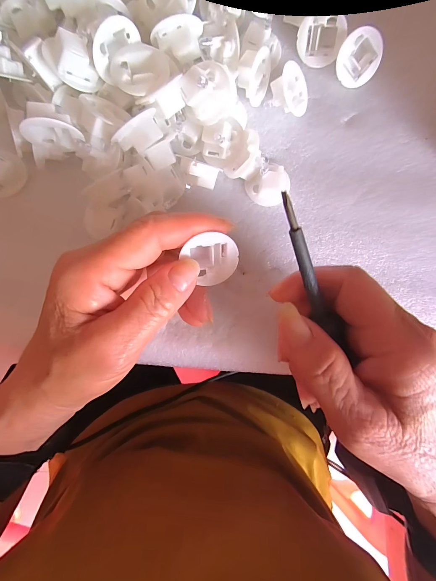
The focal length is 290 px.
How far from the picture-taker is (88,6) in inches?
6.77

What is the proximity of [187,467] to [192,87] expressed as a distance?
0.872 ft

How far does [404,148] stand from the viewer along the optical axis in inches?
8.66

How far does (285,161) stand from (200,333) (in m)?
0.144

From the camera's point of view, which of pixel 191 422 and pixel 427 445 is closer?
pixel 427 445

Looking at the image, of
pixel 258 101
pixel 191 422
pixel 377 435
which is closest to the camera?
pixel 377 435

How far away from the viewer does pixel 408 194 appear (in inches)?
8.61

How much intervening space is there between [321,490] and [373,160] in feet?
1.166

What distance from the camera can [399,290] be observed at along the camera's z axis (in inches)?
8.60

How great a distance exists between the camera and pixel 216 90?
0.172m

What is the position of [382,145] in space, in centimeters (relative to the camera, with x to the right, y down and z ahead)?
(12.4, -11.0, 21.8)

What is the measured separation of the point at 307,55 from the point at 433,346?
0.220 m

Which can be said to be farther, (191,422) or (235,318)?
(191,422)

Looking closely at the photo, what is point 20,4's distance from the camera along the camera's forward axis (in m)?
0.172

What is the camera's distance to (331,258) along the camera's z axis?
216mm

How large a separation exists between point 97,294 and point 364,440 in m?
0.135

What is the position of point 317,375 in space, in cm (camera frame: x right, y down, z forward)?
(4.5, 3.8, 12.9)

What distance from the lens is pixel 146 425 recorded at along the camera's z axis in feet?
0.908

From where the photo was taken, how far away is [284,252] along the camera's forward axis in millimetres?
214

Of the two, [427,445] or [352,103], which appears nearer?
[427,445]

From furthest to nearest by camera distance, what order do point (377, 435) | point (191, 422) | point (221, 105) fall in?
1. point (191, 422)
2. point (221, 105)
3. point (377, 435)

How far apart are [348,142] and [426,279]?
120 millimetres

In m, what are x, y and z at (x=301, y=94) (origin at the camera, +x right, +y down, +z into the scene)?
(0.061, -0.143, 0.210)
